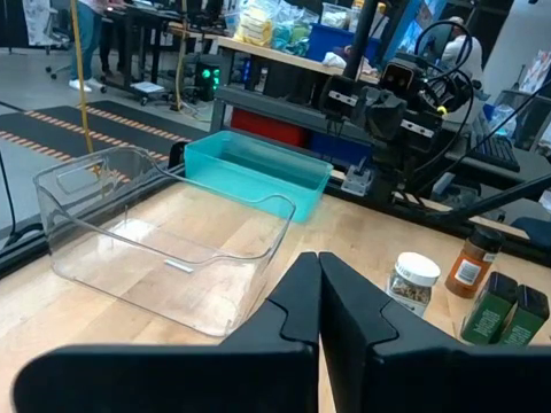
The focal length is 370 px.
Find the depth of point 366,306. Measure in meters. 0.071 m
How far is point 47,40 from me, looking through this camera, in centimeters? 498.7 cm
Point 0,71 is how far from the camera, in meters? 4.187 m
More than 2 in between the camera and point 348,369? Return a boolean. True
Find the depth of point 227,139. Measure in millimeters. 836 mm
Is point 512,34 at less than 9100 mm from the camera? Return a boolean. True
